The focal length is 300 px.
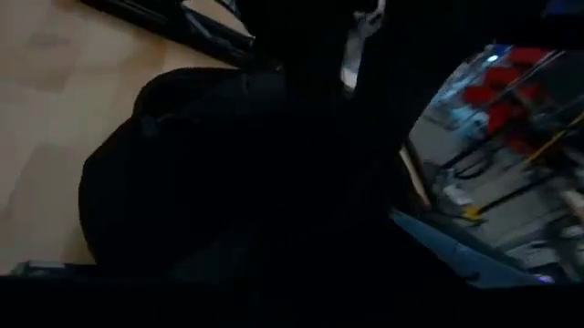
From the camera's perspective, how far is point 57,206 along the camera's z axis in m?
0.235

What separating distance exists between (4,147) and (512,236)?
288.1cm

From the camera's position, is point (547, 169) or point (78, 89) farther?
point (547, 169)

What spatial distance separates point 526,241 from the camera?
2.227 metres

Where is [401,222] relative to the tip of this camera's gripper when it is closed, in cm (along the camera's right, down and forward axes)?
(2.1, -0.1, -2.2)

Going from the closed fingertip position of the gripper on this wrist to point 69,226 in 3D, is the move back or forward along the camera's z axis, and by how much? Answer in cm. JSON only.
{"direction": "forward", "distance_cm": 12.3}

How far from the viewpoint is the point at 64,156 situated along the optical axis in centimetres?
25.8

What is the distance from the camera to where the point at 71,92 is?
0.295 m

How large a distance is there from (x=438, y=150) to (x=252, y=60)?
294.6cm

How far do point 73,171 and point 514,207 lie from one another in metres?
2.794

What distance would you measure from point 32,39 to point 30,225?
0.206 m

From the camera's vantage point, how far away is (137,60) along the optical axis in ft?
1.201

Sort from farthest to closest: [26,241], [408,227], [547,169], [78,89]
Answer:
1. [547,169]
2. [78,89]
3. [26,241]
4. [408,227]

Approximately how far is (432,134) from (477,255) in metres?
3.440

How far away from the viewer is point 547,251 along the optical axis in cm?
212.6

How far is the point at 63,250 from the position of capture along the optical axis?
0.221 metres

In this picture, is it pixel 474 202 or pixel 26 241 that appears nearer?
pixel 26 241

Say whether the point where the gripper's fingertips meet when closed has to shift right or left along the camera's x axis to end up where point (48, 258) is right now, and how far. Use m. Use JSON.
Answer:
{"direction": "left", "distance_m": 0.190}

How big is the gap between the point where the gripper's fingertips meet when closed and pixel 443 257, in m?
0.048

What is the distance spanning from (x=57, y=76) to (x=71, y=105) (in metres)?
0.037

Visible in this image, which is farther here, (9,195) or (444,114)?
(444,114)

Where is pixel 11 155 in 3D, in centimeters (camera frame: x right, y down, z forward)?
(-22.8, -0.8, 23.6)

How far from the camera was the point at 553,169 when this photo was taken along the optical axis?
203.2 centimetres

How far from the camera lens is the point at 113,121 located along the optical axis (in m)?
0.303

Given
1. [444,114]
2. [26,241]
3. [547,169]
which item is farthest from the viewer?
[444,114]

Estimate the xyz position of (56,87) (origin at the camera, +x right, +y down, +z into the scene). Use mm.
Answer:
(-234, -76, 288)

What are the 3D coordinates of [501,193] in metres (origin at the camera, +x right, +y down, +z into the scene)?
(1.630, 0.228, 2.315)
